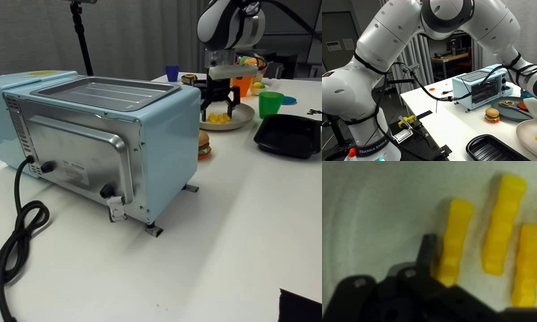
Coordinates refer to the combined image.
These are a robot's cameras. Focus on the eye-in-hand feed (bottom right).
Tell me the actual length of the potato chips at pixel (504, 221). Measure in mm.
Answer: 56
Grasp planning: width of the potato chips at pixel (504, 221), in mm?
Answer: 13
